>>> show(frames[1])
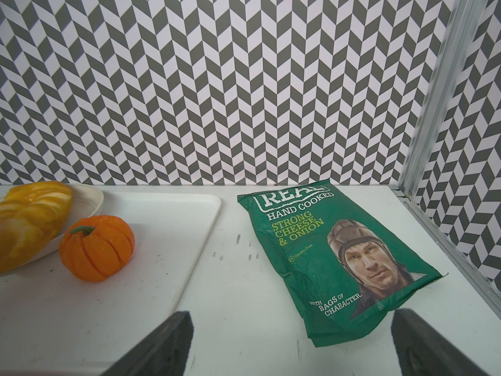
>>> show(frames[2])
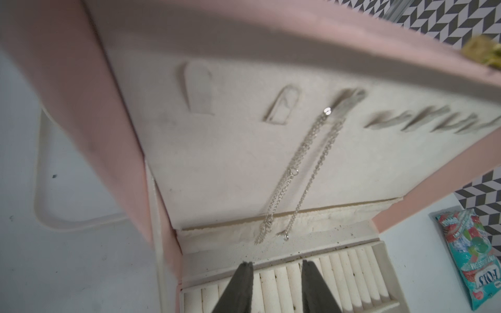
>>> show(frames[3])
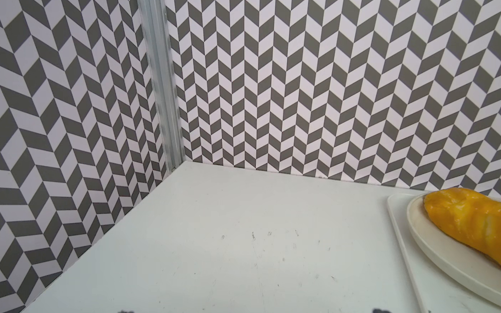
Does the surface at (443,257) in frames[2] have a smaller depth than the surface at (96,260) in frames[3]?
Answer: nope
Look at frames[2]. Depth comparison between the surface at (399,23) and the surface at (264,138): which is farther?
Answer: surface at (399,23)
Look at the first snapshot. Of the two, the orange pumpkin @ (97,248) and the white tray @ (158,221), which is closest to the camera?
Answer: orange pumpkin
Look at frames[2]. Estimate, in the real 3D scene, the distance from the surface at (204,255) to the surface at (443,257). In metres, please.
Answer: 0.464
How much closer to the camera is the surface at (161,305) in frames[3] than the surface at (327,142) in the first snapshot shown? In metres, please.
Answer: 0.201
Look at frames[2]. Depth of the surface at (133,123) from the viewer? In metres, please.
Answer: 0.071
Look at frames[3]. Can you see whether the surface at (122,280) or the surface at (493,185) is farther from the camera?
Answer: surface at (493,185)
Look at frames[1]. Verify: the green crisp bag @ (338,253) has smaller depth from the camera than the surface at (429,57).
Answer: yep
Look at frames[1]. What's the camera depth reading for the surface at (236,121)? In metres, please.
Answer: 0.430
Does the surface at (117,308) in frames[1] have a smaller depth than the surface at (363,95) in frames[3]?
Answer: yep
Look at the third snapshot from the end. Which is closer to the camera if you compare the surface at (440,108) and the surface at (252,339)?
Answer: surface at (252,339)
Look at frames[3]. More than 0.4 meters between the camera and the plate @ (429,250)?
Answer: nope
